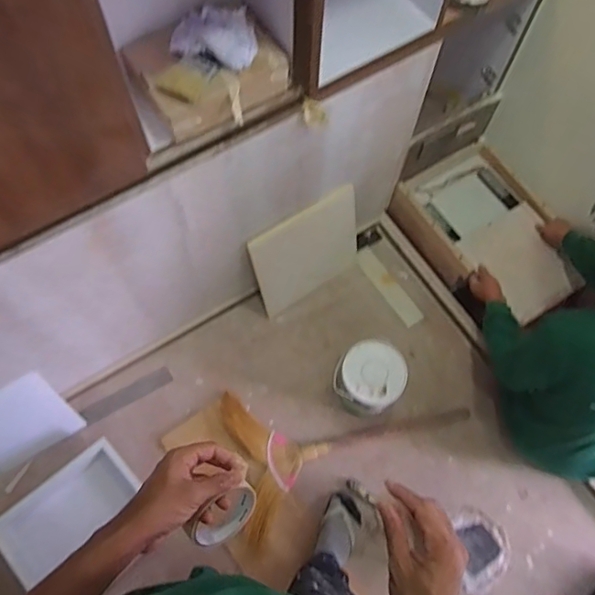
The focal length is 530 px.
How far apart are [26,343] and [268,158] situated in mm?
711

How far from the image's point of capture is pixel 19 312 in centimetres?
112.9

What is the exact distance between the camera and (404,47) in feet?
3.843

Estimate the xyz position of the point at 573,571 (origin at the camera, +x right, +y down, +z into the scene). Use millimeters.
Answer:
(709, 705, 1383)

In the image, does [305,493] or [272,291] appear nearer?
[305,493]

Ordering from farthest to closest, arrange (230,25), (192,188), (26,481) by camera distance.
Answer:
(26,481) > (192,188) > (230,25)

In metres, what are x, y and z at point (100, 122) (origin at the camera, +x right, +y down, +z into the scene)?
(-0.320, -0.285, 0.857)

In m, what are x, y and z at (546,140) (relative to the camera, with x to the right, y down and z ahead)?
(0.715, -0.452, 1.562)

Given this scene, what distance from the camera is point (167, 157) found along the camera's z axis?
1040 millimetres

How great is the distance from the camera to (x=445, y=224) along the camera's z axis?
169.0 centimetres

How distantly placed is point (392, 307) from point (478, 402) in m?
0.379

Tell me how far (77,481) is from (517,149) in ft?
5.202

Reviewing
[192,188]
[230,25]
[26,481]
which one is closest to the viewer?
[230,25]

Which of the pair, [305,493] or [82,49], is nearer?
[82,49]

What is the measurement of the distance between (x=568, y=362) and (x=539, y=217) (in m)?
0.666

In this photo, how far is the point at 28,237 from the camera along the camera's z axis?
0.981 metres

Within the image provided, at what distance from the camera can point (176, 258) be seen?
4.255 feet

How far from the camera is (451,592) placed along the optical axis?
486 mm

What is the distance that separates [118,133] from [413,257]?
3.664 ft

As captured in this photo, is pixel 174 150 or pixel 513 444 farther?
pixel 513 444

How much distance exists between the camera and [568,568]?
1.388 meters

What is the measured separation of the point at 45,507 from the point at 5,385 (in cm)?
32.1

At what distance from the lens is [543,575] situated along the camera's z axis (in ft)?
4.550
